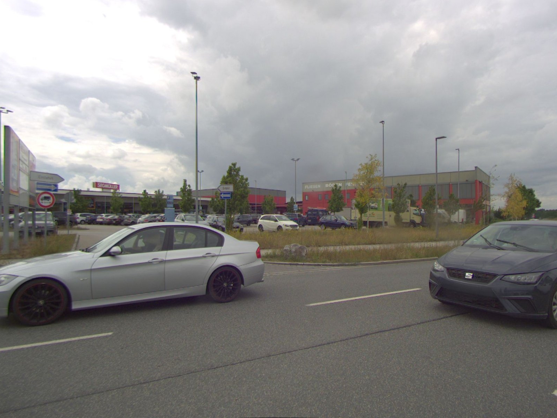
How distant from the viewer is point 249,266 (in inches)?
255

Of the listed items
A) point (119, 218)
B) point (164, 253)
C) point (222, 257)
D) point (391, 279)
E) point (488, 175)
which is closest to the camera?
point (164, 253)

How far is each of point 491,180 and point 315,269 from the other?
1278 inches

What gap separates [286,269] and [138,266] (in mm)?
2840

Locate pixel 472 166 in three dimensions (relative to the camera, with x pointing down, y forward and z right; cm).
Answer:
(-841, 7036, 3981)

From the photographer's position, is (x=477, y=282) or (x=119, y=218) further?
(x=119, y=218)

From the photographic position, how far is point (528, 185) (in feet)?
226

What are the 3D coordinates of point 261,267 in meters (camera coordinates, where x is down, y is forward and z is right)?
(1.16, 7.00, -0.34)

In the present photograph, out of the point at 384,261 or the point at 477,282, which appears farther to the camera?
the point at 384,261

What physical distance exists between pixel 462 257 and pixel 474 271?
27 cm

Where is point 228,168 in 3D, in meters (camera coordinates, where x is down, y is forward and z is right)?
(-2.67, 23.62, -3.47)

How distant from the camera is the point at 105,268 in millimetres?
5177

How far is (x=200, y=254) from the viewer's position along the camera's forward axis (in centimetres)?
598

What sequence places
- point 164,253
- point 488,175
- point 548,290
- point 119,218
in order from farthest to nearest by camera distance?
point 119,218, point 488,175, point 164,253, point 548,290

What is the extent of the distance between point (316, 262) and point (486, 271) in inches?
266

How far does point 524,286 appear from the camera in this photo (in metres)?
4.58

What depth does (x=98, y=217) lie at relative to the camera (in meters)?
51.0

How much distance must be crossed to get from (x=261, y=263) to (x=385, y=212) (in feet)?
115

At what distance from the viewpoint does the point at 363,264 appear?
436 inches

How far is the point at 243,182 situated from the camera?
2408cm

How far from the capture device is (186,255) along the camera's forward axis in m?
5.85

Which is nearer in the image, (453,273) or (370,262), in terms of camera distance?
(453,273)

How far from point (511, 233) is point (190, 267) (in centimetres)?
591
